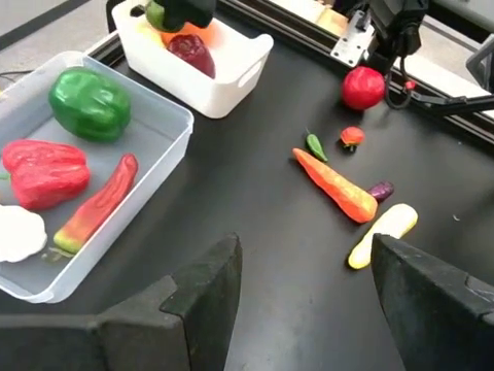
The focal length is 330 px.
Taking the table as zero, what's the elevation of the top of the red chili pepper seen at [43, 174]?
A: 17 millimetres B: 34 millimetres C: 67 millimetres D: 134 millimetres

C

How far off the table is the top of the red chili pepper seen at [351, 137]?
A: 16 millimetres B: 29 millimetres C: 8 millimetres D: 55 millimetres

B

